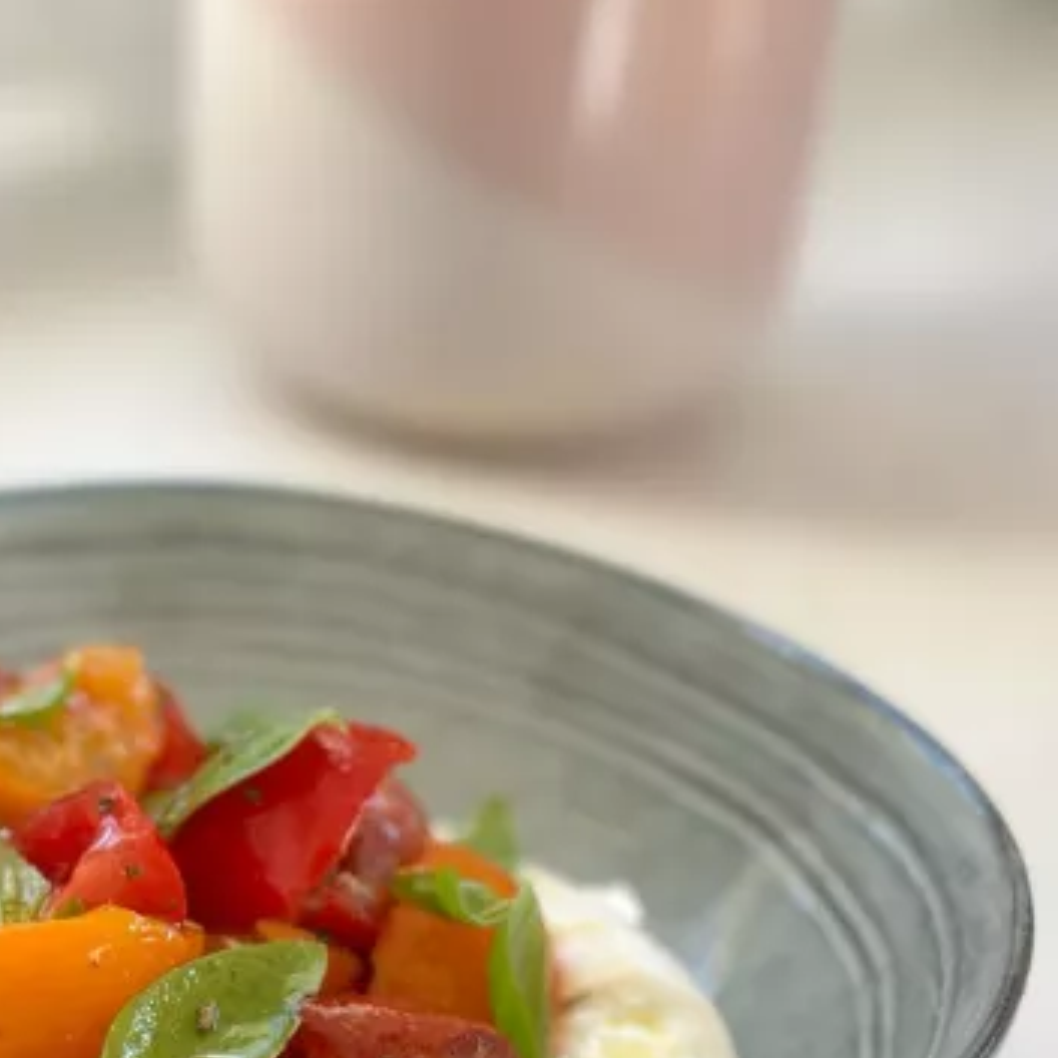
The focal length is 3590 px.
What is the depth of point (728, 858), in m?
0.53
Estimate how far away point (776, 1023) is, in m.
0.49
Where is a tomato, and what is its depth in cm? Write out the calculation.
Position in the image: (284, 828)
Edge pixels: (193, 909), (389, 731)
Span in pixels = √((389 - 193)² + (909 - 731)²) = 265 px
Actual span ≈ 3.4 cm
Depth = focal length · actual span / span in pixels = 3590 · 3.4 / 265 = 46.1 cm
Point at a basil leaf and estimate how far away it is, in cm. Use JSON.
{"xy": [199, 1041], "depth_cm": 42.6}
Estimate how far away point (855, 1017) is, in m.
0.48
